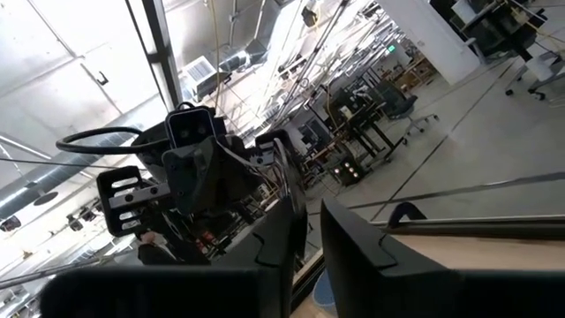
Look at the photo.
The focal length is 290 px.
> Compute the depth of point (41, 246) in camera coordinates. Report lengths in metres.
3.75
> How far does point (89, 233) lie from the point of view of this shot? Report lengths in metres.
4.02
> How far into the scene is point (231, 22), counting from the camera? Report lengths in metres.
3.72
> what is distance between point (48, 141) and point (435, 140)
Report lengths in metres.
4.81
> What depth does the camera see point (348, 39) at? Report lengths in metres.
4.93
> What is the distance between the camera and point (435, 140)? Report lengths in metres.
3.99
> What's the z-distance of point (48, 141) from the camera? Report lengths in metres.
3.15
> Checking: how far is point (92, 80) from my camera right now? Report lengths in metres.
2.94
